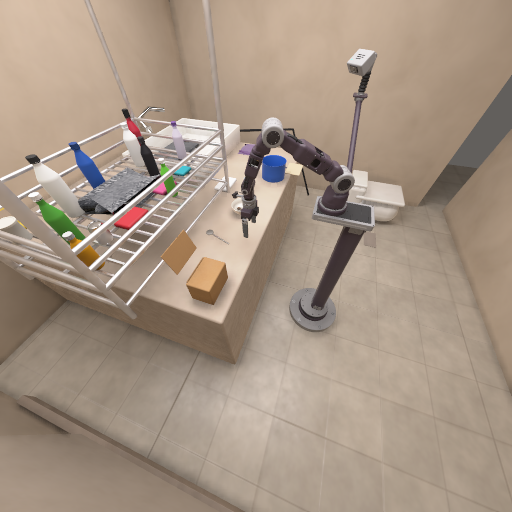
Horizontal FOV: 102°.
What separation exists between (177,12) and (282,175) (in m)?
2.00

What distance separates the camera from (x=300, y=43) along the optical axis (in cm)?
184.3

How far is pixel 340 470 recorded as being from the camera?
1088 mm

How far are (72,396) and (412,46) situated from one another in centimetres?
353.0

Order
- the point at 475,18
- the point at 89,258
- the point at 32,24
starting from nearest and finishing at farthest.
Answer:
the point at 89,258 < the point at 32,24 < the point at 475,18

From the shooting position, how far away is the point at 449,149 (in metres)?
2.04

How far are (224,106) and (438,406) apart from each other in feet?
10.75

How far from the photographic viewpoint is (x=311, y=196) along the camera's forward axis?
2.69 metres

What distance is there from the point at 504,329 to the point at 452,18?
2258mm

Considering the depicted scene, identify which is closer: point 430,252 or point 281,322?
point 281,322

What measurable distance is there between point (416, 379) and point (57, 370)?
94.25 inches

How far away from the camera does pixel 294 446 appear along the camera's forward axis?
1.15 meters

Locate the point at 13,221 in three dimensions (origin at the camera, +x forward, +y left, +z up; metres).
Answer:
(0.779, 0.915, 0.130)

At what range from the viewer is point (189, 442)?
1159 mm

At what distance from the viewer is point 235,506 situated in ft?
3.30

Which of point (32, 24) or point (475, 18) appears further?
point (475, 18)

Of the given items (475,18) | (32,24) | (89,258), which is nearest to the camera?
(89,258)

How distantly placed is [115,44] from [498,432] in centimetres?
364.8

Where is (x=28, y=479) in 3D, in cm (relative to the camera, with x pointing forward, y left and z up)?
(51.4, 56.7, -55.7)

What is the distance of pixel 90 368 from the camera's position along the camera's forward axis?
1400 mm

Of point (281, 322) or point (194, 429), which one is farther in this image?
point (281, 322)

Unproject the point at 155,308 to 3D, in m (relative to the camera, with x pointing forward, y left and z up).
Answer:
(1.018, 0.496, -0.259)

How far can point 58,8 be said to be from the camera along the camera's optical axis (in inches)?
49.23
